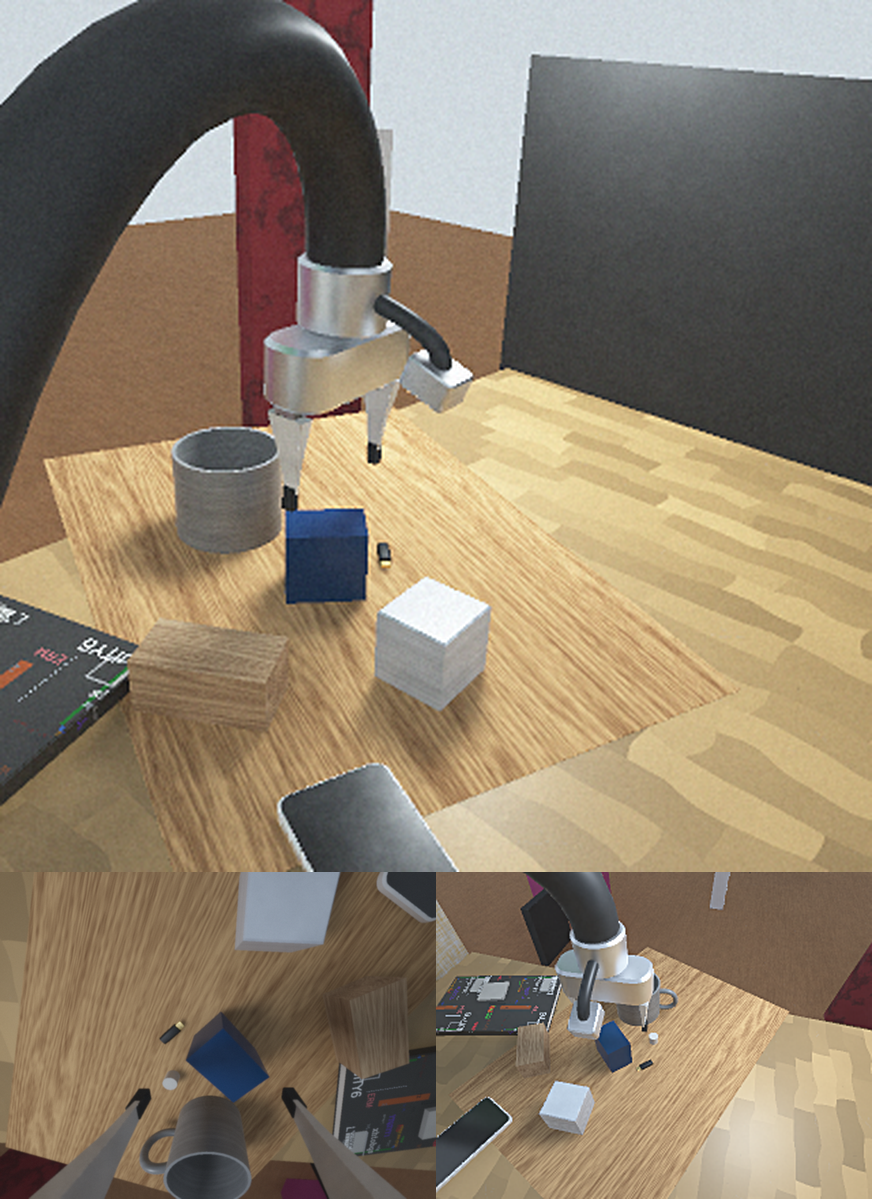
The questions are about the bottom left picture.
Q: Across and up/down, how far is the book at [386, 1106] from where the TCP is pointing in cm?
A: 22.3 cm right and 8.3 cm down, then it's aligned.
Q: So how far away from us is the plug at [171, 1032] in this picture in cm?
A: That's 18.2 cm.
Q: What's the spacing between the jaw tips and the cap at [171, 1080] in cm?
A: Distance is 9.7 cm.
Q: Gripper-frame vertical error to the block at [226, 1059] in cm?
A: That's 1.2 cm up, gripper frame.
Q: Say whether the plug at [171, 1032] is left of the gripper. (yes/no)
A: Yes.
